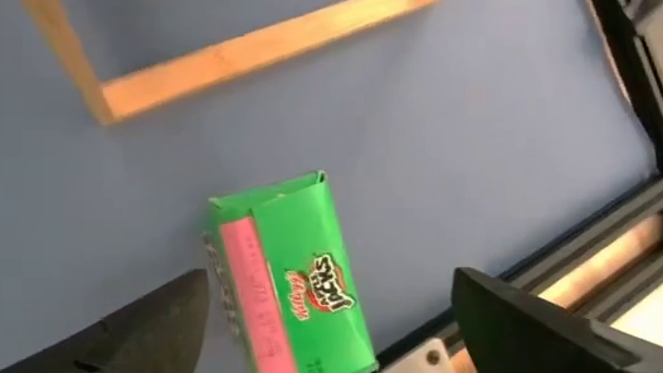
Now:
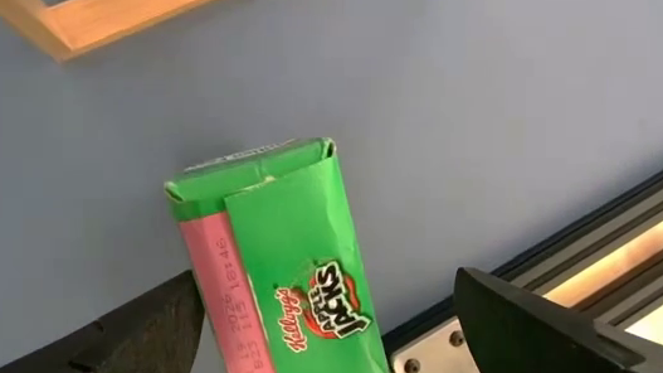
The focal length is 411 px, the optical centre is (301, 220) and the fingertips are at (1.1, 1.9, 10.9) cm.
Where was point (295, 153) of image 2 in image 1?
[297, 179]
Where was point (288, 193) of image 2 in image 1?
[295, 205]
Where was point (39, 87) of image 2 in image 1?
[90, 144]
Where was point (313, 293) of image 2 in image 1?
[313, 277]
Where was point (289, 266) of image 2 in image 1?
[296, 256]
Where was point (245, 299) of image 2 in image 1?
[265, 279]
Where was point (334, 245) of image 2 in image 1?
[326, 242]
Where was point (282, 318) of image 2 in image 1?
[291, 293]
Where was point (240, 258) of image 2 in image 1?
[262, 249]
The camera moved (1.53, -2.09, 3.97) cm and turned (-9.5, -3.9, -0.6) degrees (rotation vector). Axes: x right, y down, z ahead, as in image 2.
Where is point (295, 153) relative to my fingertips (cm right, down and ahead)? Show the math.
In image 1: (297, 179)
Lens distortion: small
Corrected for the turn = (297, 179) rotated by (9.5, 3.9, 0.6) degrees = (326, 108)
Disparity in y = 108 − 153 = -45 px
Pixels from centre = 108 − 220 = -112 px
Depth = (focal length × move down − pixels from centre × move ahead) / disparity = (411 × (-2.09) − (-112) × 3.97) / (-45) = (-858.99 − (-444.64)) / (-45) = -414.35 / (-45) = 9.2 cm
Right of the camera = (x − centre x) × depth / focal length = (295 − 301) × 9.2 / 411 = -0.1 cm
Down from the camera = (y − centre y) × depth / focal length = (153 − 220) × 9.2 / 411 = -1.5 cm
From the fingertips = (right, down, depth) − fingertips = (-0.1, -1.5, 9.2) − (1.1, 1.9, 10.9) = (-1.2, -3.4, -1.7) cm
Is that point where the fingertips would close? no
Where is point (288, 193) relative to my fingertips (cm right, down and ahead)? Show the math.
In image 1: (295, 205)
Lens distortion: small
Corrected for the turn = (295, 205) rotated by (9.5, 3.9, 0.6) degrees = (324, 136)
Disparity in y = 136 − 193 = -57 px
Pixels from centre = 136 − 220 = -84 px
Depth = (focal length × move down − pixels from centre × move ahead) / disparity = (411 × (-2.09) − (-84) × 3.97) / (-57) = (-858.99 − (-333.48)) / (-57) = -525.51 / (-57) = 9.2 cm
Right of the camera = (x − centre x) × depth / focal length = (288 − 301) × 9.2 / 411 = -0.3 cm
Down from the camera = (y − centre y) × depth / focal length = (193 − 220) × 9.2 / 411 = -0.6 cm
From the fingertips = (right, down, depth) − fingertips = (-0.3, -0.6, 9.2) − (1.1, 1.9, 10.9) = (-1.4, -2.5, -1.7) cm
Is that point where the fingertips would close? no
